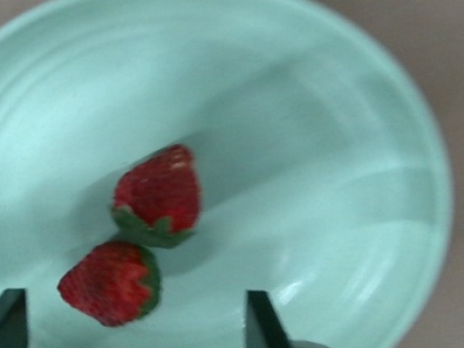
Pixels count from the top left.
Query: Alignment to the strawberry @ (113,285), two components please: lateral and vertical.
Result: You'd go 0.9 centimeters left and 0.7 centimeters up.
